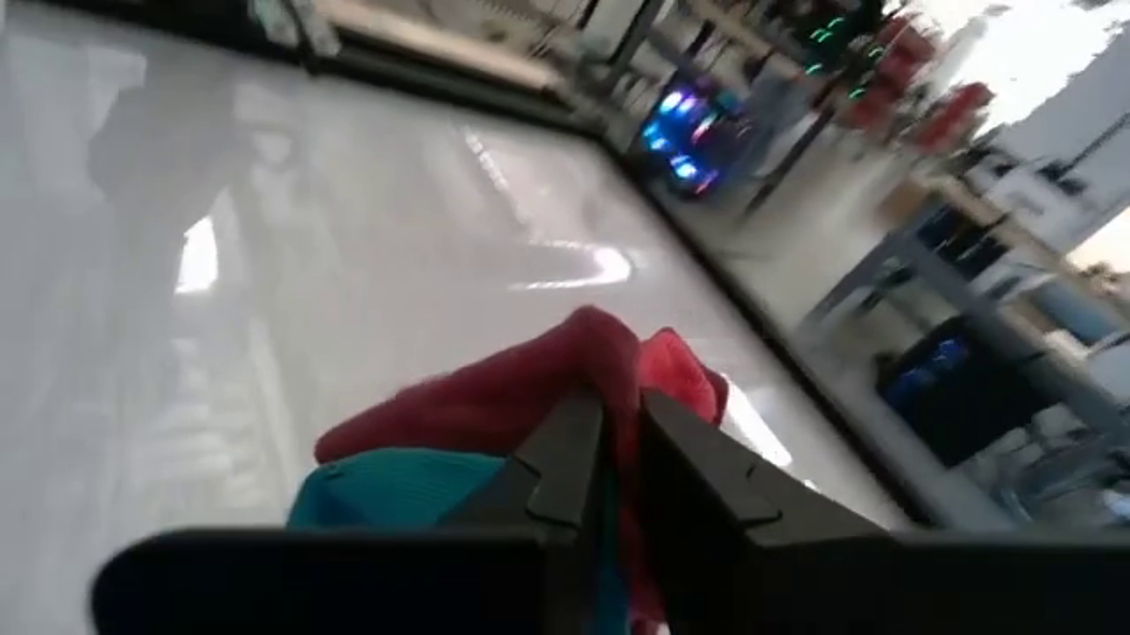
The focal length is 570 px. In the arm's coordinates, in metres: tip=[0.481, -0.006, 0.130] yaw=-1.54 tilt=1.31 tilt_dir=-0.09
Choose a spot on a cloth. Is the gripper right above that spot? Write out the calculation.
Cloth: at (472, 411)
Spot straight below the gripper: (618, 412)
Offset right in the picture ≈ -0.026 m
Offset up in the picture ≈ -0.001 m
Picture right, in the arm's axes = (cos(yaw), sin(yaw)) = (cos(-1.54), sin(-1.54)) = (0.031, -1.000)
Picture up, in the arm's axes = (-sin(yaw), cos(yaw)) = (1.000, 0.031)
Move = offset right · picture right + offset up · picture up = -0.026 · (0.031, -1.000) + (-0.001) · (1.000, 0.031) = (-0.002, 0.026) m
Target = tip + move = (0.481, -0.006) + (-0.002, 0.026) = (0.479, 0.020) m
Length of the move = √((-0.002)² + 0.026²) = 0.026 m
Lined up (within 0.02 m)? 0.026 ≥ 0.02, so no
